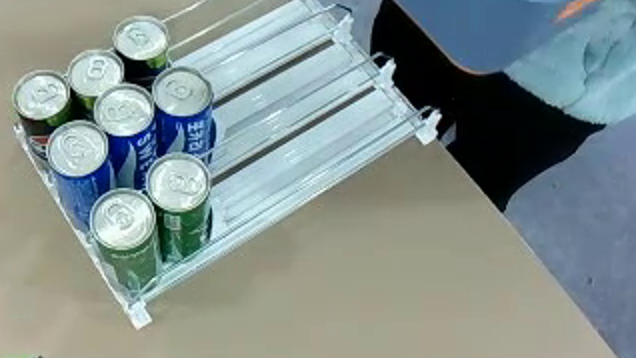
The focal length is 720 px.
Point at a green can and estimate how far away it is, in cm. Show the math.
Location: (179, 183)
Opposite edges: (156, 211), (209, 200)
Apparent size = sqrt((209 - 156)**2 + (211 - 200)**2) = 54 px
True size ~ 4.3 cm
Distance from the camera = focal length * true size / apparent size = 720 * 4.3 / 54 = 57.3 cm
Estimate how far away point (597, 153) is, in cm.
181.0
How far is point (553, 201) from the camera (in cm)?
174.6
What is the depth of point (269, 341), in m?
0.66
